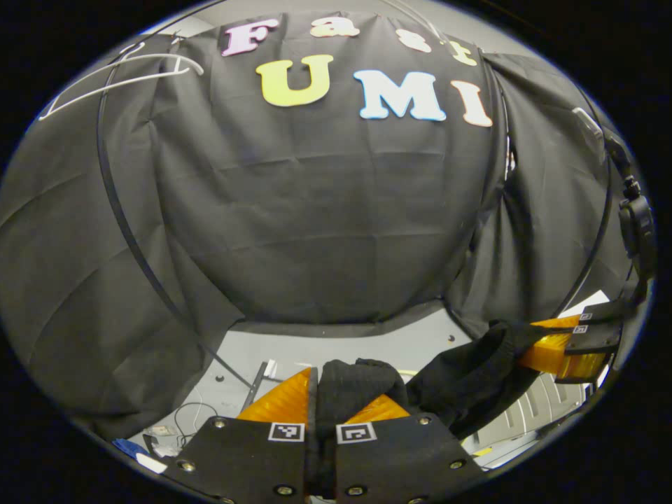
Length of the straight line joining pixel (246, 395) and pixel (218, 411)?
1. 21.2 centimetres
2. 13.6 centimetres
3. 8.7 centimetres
2. 13.6 centimetres
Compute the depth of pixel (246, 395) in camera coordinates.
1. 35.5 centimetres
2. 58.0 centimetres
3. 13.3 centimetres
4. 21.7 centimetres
2. 58.0 centimetres
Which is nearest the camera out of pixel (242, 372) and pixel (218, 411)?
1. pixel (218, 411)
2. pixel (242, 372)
1. pixel (218, 411)
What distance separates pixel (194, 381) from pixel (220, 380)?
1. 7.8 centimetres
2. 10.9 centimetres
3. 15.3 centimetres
2. 10.9 centimetres
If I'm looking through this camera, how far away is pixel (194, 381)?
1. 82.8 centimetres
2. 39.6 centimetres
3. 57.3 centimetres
3. 57.3 centimetres
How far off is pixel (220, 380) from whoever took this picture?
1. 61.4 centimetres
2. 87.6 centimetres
1. 61.4 centimetres
